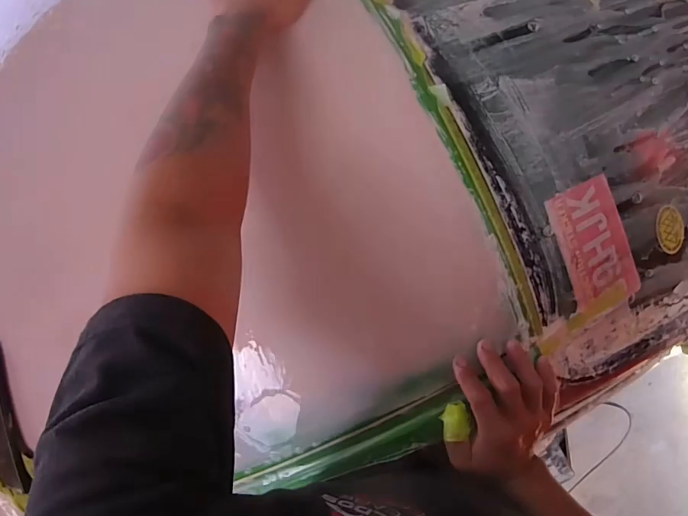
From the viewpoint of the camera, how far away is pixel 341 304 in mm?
425

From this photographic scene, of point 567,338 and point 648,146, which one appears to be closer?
point 567,338

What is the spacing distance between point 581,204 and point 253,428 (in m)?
0.406

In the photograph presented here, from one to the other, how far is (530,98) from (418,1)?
15.8cm

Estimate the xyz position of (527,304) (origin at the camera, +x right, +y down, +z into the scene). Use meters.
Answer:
(0.171, 0.047, 0.420)

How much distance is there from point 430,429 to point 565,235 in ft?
0.775

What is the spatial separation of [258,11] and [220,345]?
0.306 m

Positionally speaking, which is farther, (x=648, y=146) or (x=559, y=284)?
(x=648, y=146)

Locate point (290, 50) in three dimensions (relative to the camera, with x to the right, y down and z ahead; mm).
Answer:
(-56, -204, 434)

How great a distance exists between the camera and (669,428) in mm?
1622

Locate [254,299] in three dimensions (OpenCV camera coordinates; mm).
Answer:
(-84, 40, 438)

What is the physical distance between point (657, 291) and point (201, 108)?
0.531 metres

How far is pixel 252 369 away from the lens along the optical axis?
435 mm

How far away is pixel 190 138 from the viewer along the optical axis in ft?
0.965

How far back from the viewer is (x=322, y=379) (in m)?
0.429

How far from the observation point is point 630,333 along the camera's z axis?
46.6 cm

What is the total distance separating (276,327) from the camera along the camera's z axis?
0.433 metres

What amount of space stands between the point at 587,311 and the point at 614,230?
0.097 meters

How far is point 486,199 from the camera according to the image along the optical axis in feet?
1.374

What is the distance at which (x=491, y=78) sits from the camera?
440 millimetres
